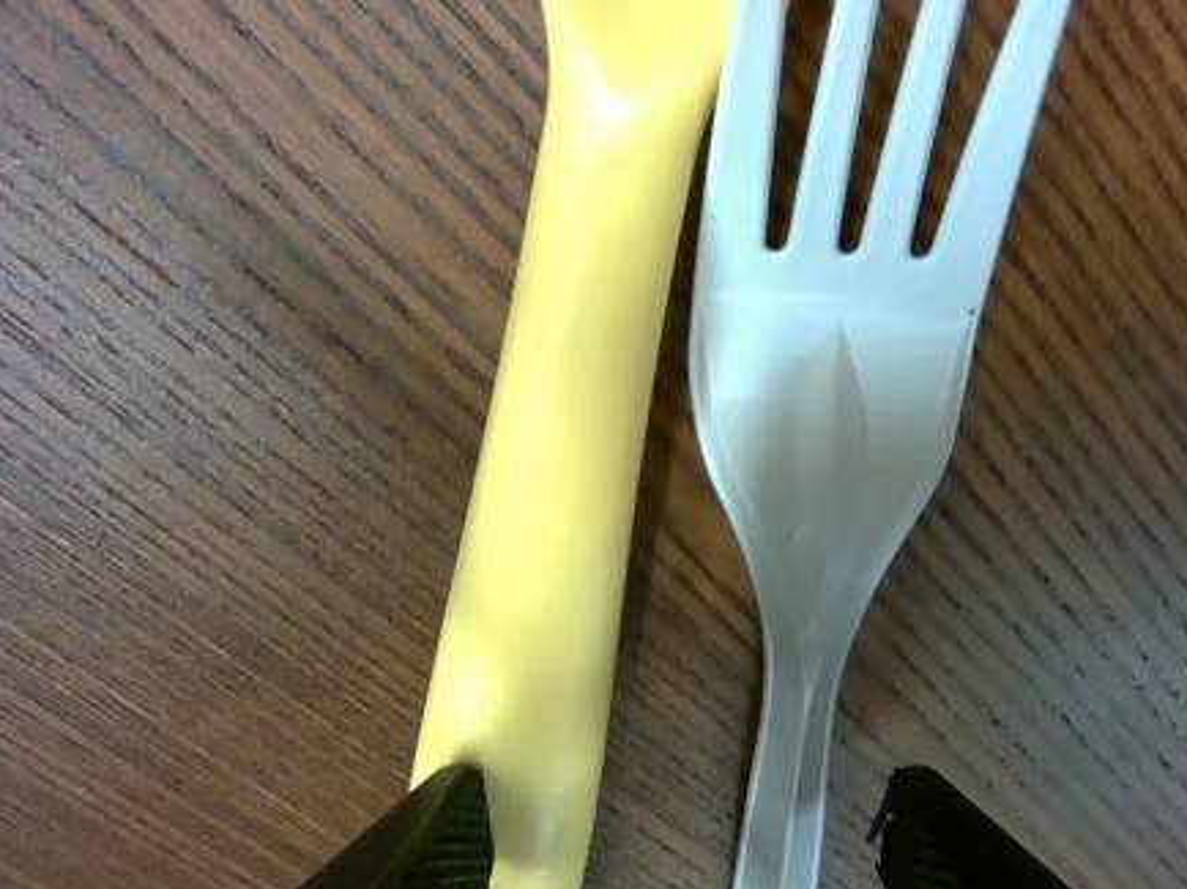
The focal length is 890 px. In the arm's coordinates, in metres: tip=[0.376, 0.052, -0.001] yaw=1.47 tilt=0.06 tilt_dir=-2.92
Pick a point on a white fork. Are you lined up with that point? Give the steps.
White fork: pixel (832, 340)
Spot straight below the gripper: (689, 737)
Gap right in the picture ≈ 0.014 m
Gap up in the picture ≈ 0.050 m
Picture right, in the arm's axes = (cos(yaw), sin(yaw)) = (cos(1.47), sin(1.47)) = (0.101, 0.995)
Picture up, in the arm's axes = (-sin(yaw), cos(yaw)) = (-0.995, 0.101)
Move = gap right · picture right + gap up · picture up = 0.014 · (0.101, 0.995) + 0.050 · (-0.995, 0.101) = (-0.048, 0.019) m
Goal = tip + move = (0.376, 0.052) + (-0.048, 0.019) = (0.328, 0.071) m
Distance to move = √((-0.048)² + 0.019²) = 0.052 m
Lined up (within 0.02 m)? 0.052 ≥ 0.02, so no
